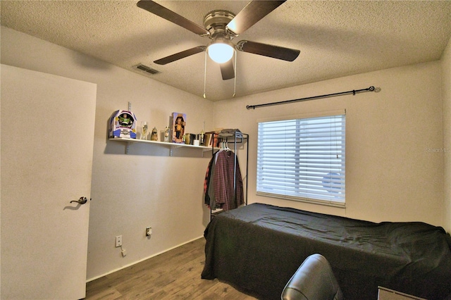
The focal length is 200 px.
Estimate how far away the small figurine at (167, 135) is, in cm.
285.7
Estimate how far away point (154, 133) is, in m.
2.686
